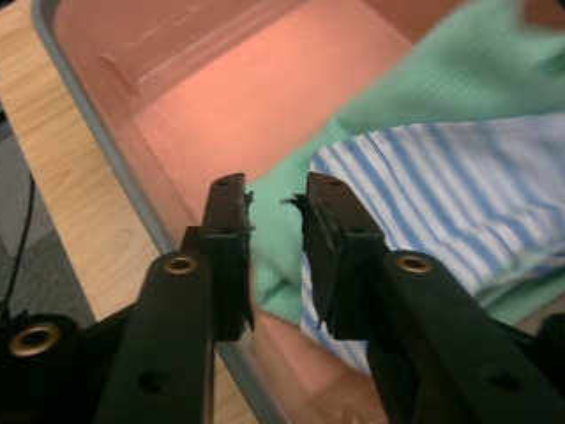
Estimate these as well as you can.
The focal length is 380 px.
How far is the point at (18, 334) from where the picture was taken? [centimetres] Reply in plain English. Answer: The distance from the camera to the point at (18, 334) is 5.7 centimetres.
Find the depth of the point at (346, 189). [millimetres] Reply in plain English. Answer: From the viewpoint of this photo, the point at (346, 189) is 101 millimetres away.
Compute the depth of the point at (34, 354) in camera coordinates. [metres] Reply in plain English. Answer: The estimated depth of the point at (34, 354) from the camera is 0.053 metres.
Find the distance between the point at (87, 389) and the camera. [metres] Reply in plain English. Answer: The camera sees the point at (87, 389) at a depth of 0.060 metres.
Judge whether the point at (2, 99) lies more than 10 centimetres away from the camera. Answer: yes
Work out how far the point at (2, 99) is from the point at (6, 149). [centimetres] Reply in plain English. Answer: In the real scene, the point at (2, 99) and the point at (6, 149) are separated by 95.4 centimetres, point to point.
